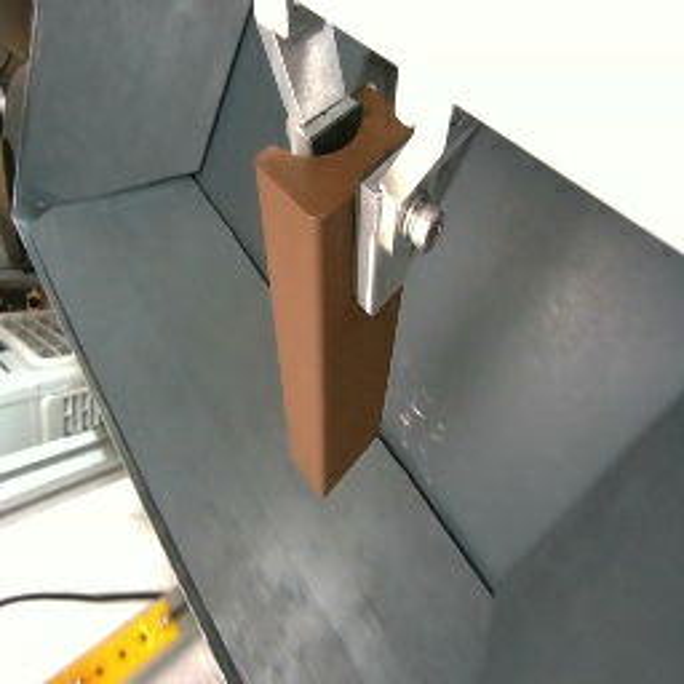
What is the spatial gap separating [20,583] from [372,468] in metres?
0.349

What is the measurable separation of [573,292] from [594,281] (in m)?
0.015

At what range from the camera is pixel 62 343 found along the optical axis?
103.5 cm

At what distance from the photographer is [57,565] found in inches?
16.64

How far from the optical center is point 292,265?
0.457ft

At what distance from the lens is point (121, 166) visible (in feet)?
1.772

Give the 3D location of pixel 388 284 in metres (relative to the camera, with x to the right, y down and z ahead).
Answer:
(0.018, -0.015, 0.141)

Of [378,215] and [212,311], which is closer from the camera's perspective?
[378,215]

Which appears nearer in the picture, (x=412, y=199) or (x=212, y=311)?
(x=412, y=199)

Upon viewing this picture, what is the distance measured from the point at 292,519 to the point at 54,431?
762mm

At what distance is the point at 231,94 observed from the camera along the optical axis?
0.507 m

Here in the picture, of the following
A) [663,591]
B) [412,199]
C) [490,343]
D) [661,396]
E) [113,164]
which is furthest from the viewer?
[113,164]

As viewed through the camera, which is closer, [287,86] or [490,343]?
[287,86]

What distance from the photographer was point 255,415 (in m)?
0.433

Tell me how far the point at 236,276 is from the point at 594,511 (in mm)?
392

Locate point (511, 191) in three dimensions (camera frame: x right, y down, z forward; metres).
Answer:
(0.143, -0.091, 0.334)

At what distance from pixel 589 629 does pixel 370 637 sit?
0.168m

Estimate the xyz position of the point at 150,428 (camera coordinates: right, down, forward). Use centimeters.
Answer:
(-19.3, 6.9, 43.7)

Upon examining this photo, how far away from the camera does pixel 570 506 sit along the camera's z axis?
0.329m

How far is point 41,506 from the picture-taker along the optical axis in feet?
1.439

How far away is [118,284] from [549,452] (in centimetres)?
48.2

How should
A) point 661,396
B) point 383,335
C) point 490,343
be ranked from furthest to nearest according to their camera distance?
point 490,343, point 661,396, point 383,335

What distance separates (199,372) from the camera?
0.455 m
